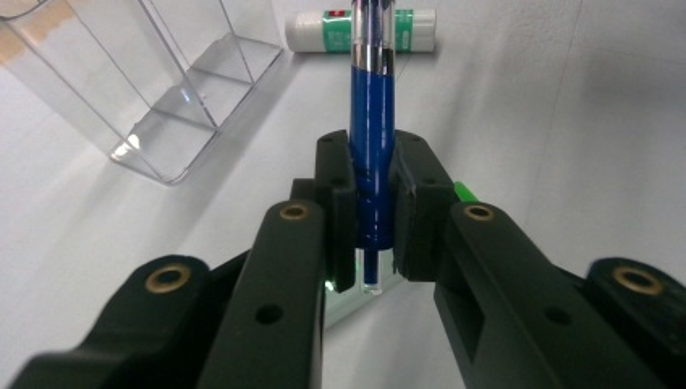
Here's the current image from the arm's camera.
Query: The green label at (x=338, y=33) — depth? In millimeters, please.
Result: Approximately 222 mm
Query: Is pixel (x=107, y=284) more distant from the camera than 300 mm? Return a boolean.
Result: False
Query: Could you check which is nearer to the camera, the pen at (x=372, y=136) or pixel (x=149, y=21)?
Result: The pen at (x=372, y=136)
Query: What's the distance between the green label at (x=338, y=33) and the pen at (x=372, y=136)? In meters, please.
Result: Approximately 0.160 m
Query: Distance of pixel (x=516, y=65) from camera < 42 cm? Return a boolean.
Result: True
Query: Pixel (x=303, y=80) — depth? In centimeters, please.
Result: Approximately 23.1 cm
